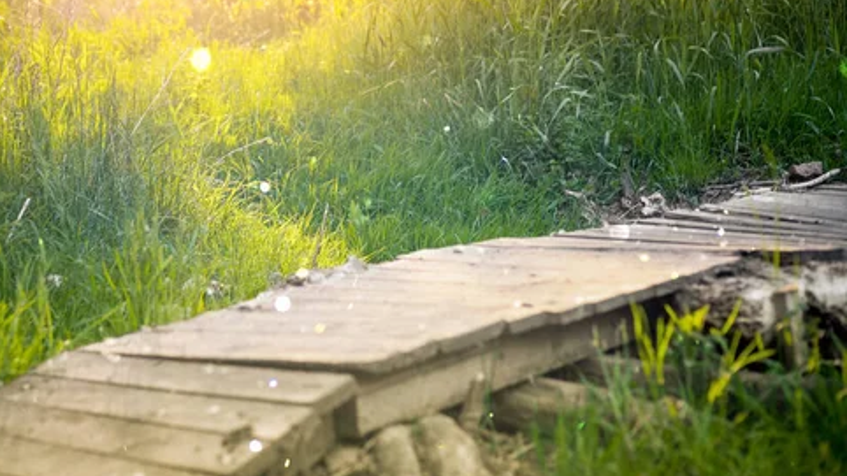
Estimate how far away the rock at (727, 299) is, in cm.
295.7
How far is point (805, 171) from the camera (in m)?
5.16
